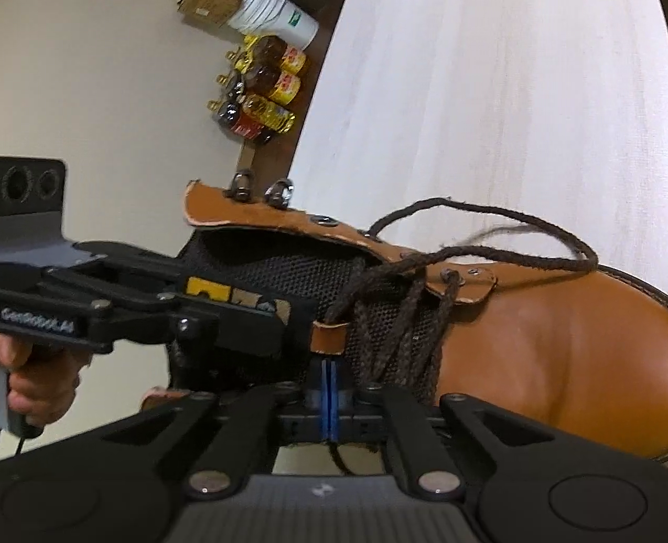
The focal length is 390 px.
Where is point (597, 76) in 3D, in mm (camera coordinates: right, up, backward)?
(183, 136, -199)

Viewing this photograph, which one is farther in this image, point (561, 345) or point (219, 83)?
point (219, 83)

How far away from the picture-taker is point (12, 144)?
1108 mm

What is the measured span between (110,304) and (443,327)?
5.27 inches

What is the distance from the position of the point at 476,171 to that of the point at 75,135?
165.8cm

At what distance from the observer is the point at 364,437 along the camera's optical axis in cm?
9.5

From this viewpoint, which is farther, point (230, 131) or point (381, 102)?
point (230, 131)

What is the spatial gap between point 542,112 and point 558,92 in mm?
21

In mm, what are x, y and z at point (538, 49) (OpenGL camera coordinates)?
(160, 174, -236)

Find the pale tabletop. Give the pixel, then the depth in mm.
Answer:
[507,80], 255 mm

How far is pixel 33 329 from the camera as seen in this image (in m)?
0.12

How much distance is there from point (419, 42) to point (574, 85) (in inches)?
6.96

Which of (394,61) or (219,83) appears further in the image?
(219,83)

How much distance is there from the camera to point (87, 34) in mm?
1250

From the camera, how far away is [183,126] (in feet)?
5.36

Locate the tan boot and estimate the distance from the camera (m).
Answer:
(559, 342), 0.146 m

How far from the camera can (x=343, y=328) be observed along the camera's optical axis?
15.3 cm

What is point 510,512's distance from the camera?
0.144ft

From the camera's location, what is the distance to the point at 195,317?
147 millimetres
